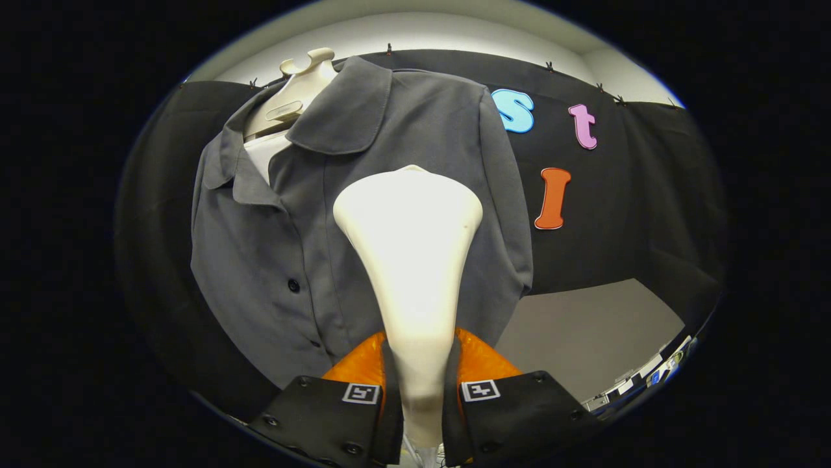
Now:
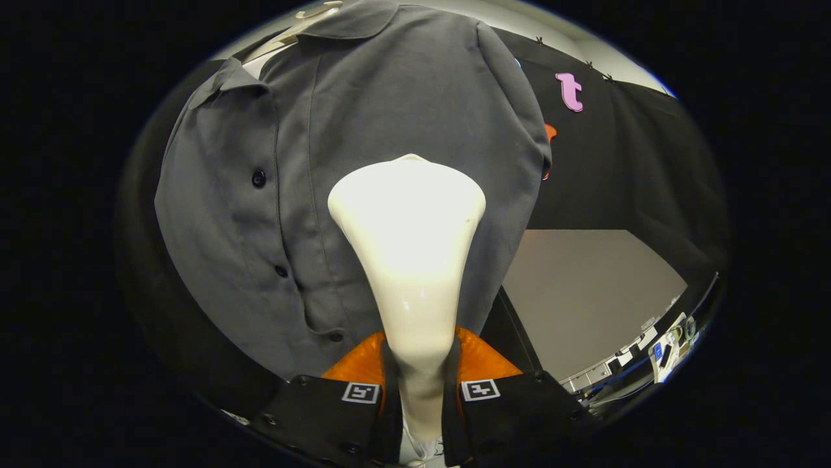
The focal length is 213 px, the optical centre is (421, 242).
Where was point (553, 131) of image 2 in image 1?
[567, 176]
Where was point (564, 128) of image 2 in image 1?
[578, 170]
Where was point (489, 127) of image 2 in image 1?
[476, 255]
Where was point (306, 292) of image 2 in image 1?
[335, 358]
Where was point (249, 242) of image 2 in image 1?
[290, 323]
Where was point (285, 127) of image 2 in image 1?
[309, 249]
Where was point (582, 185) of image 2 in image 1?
[597, 226]
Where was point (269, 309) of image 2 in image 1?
[303, 363]
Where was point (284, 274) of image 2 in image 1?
[319, 346]
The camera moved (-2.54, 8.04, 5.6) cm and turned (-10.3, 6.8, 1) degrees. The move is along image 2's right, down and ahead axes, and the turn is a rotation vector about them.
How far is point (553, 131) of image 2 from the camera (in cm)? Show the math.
Match in image 1: (567, 176)
Lens distortion: too large to triangulate
Estimated depth ≈ 72.4 cm
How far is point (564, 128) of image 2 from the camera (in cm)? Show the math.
Match in image 1: (578, 170)
Lens distortion: too large to triangulate
Estimated depth ≈ 70.4 cm
